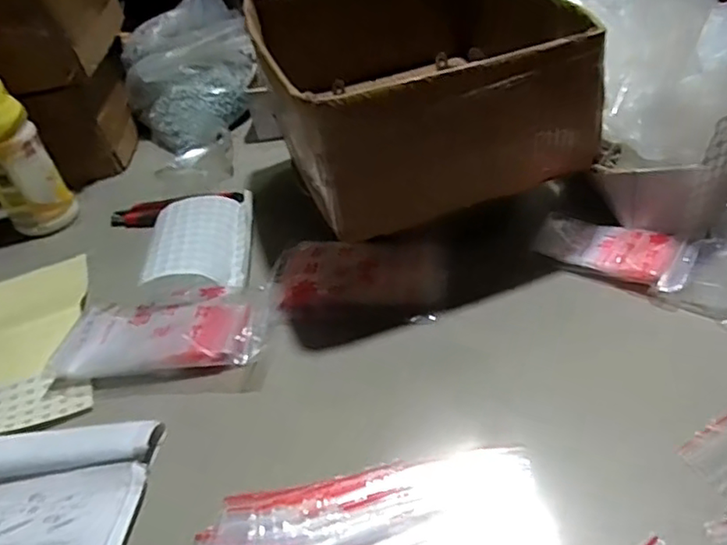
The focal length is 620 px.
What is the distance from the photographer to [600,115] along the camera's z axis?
1.616 feet

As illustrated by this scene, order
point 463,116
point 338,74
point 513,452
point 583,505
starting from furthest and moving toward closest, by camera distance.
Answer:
1. point 338,74
2. point 463,116
3. point 513,452
4. point 583,505

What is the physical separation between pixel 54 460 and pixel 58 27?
1.497ft

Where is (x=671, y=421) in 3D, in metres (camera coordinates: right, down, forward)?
(0.209, 0.101, 0.403)

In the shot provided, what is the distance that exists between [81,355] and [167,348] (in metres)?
0.068

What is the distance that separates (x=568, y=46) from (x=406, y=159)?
0.145 meters

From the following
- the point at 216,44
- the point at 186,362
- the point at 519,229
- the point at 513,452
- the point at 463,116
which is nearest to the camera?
the point at 513,452

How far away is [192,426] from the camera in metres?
0.487

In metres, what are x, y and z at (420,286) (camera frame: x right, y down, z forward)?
(0.052, 0.012, 0.551)

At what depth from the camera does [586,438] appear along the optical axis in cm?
40.7

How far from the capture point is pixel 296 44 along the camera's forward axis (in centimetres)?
68.5

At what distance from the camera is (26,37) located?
0.694 meters

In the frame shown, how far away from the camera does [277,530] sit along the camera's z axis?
1.302ft

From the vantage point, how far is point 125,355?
521 mm

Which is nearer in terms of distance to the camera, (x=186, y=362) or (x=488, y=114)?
(x=488, y=114)

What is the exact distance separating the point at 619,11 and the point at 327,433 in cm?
46.7

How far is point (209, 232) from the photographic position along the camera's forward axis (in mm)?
631

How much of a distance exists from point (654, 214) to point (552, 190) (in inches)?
4.88

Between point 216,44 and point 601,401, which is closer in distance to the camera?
point 601,401

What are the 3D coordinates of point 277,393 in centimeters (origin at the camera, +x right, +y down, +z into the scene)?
(-6.5, 9.4, 50.2)

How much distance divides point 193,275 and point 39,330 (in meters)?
0.136

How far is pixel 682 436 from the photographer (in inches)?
15.44

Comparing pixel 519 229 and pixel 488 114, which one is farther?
pixel 519 229
